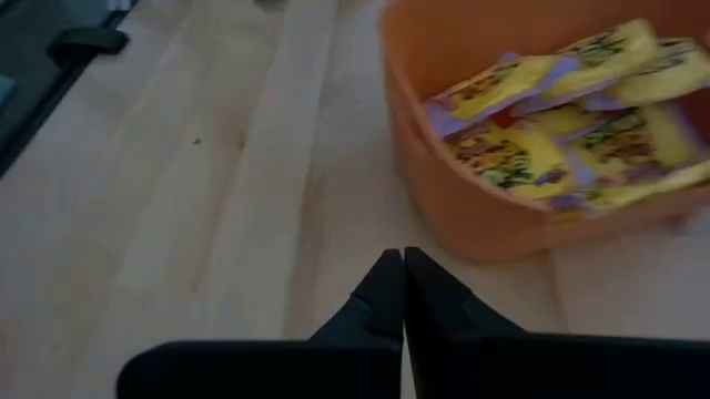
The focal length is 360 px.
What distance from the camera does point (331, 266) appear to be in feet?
0.621

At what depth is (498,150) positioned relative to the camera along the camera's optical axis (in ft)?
0.687

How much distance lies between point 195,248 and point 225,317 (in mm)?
45

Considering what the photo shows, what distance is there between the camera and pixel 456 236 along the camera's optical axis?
0.172m

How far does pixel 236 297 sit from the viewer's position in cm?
18.1

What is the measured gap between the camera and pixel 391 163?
22.7 cm

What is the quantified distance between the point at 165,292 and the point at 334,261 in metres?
0.087

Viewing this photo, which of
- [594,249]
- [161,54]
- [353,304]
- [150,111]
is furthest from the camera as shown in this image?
[161,54]

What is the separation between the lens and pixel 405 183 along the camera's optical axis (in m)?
0.218

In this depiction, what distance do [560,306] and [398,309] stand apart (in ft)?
0.472

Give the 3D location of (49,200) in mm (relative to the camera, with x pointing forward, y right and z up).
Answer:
(217, -188, 2)

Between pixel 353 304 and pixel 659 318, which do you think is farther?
pixel 659 318

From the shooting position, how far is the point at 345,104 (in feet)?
0.850

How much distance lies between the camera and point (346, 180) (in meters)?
0.221

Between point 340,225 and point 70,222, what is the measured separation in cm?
15.8

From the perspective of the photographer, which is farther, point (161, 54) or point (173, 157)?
point (161, 54)

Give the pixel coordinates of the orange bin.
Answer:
[487,226]

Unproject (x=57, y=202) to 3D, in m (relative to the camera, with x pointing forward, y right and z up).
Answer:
(0.216, -0.183, 0.000)
